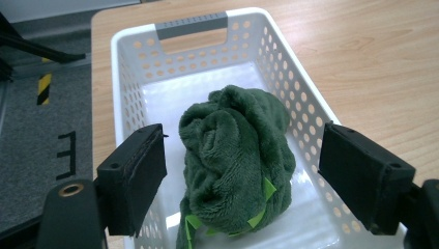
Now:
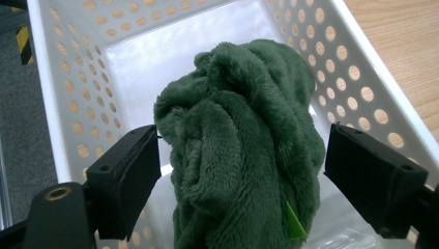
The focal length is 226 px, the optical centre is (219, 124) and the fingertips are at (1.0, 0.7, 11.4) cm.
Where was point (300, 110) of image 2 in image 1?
[278, 132]
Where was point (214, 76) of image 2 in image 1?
[224, 100]
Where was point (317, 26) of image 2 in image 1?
[289, 82]
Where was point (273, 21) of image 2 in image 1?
[263, 80]
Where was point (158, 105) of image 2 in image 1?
[185, 116]
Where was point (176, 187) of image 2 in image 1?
[189, 174]
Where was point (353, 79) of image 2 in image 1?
[311, 113]
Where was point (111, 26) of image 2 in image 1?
[150, 71]
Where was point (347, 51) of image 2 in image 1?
[306, 95]
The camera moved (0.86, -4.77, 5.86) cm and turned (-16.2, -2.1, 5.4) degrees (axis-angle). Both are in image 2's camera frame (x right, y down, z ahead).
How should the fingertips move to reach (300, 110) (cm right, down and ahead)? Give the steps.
Same point in image 1: (278, 132)
Lens distortion: small
Corrected for the turn = (278, 132) rotated by (16.2, 2.1, -5.4) degrees = (287, 60)
Shift in y = 60 - 110 = -50 px
Pixels from centre = 60 - 124 = -64 px
Depth = (focal length * move down - pixels from centre * move ahead) / shift = (226 * (-4.77) - (-64) * 5.86) / (-50) = (-1078.02 - (-375.04)) / (-50) = -702.98 / (-50) = 14.1 cm
Right of the camera = (x - centre x) * depth / focal length = (300 - 219) * 14.1 / 226 = 5.1 cm
Down from the camera = (y - centre y) * depth / focal length = (110 - 124) * 14.1 / 226 = -0.9 cm
From the fingertips = (right, down, depth) - fingertips = (5.1, -0.9, 14.1) - (1.0, 0.7, 11.4) = (4.1, -1.6, 2.7) cm
Between the fingers? no
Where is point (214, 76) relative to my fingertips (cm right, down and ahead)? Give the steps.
Same point in image 1: (224, 100)
Lens distortion: small
Corrected for the turn = (224, 100) rotated by (16.2, 2.1, -5.4) degrees = (227, 31)
Shift in y = 31 - 76 = -45 px
Pixels from centre = 31 - 124 = -93 px
Depth = (focal length * move down - pixels from centre * move ahead) / shift = (226 * (-4.77) - (-93) * 5.86) / (-45) = (-1078.02 - (-544.98)) / (-45) = -533.04 / (-45) = 11.8 cm
Right of the camera = (x - centre x) * depth / focal length = (214 - 219) * 11.8 / 226 = -0.3 cm
Down from the camera = (y - centre y) * depth / focal length = (76 - 124) * 11.8 / 226 = -2.5 cm
From the fingertips = (right, down, depth) - fingertips = (-0.3, -2.5, 11.8) - (1.0, 0.7, 11.4) = (-1.3, -3.2, 0.4) cm
Between the fingers? no
